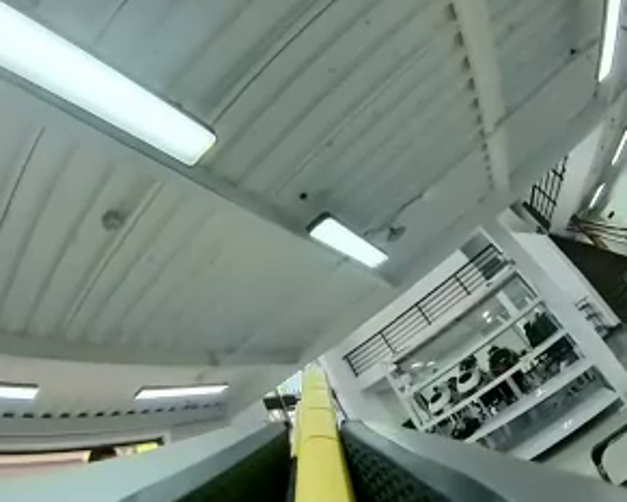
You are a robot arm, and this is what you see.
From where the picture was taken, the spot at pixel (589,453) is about 2.09 m away.
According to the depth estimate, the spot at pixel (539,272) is 3.35 m from the camera.
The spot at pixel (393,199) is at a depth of 3.08 m.
